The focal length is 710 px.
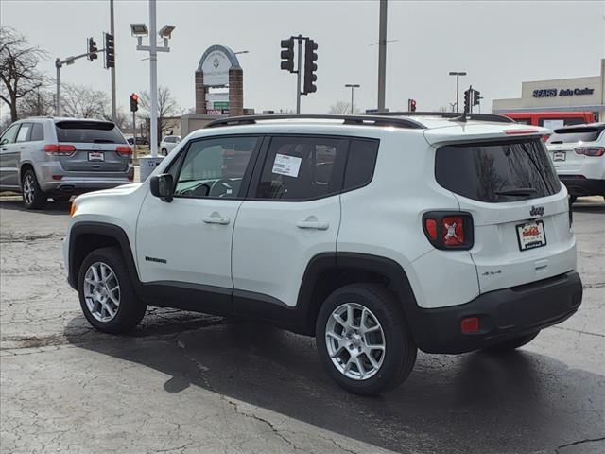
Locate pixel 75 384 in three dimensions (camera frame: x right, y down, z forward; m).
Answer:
(-1.52, 1.05, 4.77)

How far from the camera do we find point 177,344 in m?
5.70

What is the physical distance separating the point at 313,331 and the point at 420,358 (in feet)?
3.48

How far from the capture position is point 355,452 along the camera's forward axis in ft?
12.2

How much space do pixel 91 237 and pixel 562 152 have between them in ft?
37.5

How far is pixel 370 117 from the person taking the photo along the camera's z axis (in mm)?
4656

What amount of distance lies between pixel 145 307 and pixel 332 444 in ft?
8.64

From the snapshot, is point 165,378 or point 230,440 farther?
point 165,378

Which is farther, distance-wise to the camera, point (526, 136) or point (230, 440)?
point (526, 136)

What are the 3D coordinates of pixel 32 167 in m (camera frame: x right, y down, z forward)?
(-5.33, -1.17, 14.12)

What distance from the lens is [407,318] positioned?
4234mm

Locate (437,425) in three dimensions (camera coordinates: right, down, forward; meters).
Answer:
(0.77, 1.13, 4.08)

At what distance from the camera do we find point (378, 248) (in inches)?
168

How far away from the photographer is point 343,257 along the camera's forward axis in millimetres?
4418

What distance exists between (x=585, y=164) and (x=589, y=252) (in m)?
5.11

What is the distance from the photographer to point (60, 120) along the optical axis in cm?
1409

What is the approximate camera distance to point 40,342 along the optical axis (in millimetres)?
5730

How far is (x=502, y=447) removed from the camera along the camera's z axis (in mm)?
3777

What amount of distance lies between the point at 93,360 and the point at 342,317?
199 centimetres

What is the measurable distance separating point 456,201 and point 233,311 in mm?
1848
